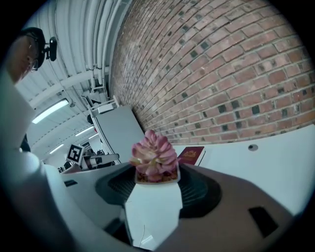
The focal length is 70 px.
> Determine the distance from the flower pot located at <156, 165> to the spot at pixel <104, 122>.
1021 millimeters
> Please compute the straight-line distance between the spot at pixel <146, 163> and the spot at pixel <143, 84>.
819 millimeters
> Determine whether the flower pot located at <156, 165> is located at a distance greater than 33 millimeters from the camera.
Yes
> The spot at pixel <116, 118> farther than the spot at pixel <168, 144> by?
843 millimeters
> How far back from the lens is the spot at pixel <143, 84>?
724 millimeters
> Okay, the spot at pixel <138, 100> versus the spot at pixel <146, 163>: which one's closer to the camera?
The spot at pixel <146, 163>
